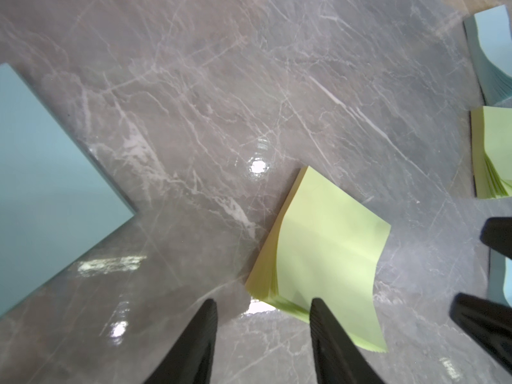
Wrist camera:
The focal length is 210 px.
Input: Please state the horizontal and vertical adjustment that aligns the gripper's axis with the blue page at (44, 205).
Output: left: 9.3 centimetres / up: 4.1 centimetres
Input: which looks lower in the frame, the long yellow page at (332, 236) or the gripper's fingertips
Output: the gripper's fingertips
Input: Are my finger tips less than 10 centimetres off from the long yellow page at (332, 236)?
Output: yep
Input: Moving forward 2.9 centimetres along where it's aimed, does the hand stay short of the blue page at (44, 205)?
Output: nope
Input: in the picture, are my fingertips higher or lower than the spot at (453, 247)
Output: lower
